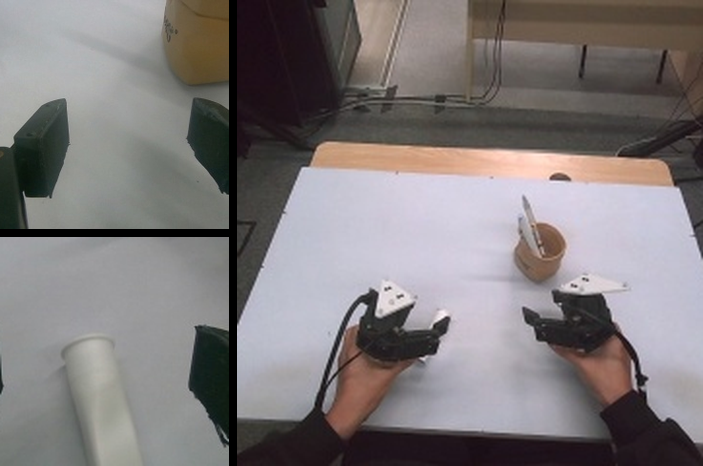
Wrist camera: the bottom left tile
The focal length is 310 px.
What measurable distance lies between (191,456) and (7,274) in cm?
14.3

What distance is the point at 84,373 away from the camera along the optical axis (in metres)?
0.134

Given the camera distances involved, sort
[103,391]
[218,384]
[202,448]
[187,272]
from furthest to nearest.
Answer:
[187,272], [202,448], [103,391], [218,384]

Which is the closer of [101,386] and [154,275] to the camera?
[101,386]

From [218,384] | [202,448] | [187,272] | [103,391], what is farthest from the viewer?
[187,272]

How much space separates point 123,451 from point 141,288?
11.3 centimetres

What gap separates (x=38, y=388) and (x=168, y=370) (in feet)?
0.233

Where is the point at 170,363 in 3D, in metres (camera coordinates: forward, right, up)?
(0.176, 0.030, -0.006)

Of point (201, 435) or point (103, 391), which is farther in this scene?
point (201, 435)

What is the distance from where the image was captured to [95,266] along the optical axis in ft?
0.665

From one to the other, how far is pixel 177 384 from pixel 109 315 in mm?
54

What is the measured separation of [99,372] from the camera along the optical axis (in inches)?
5.31

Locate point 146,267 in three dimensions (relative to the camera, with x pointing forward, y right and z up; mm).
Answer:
(213, 21, 57)

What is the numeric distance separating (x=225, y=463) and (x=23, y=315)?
12.6 cm

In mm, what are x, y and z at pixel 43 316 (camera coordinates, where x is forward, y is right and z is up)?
(171, -41, 20)

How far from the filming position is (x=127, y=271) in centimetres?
20.7

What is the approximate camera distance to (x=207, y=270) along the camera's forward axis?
0.741 ft

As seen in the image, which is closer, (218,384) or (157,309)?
(218,384)

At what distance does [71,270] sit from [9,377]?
8.5cm

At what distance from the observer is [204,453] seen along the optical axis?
15.3cm

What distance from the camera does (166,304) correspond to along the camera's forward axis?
199 mm

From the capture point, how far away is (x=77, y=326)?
0.173 meters

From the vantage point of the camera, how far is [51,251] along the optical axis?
200 mm
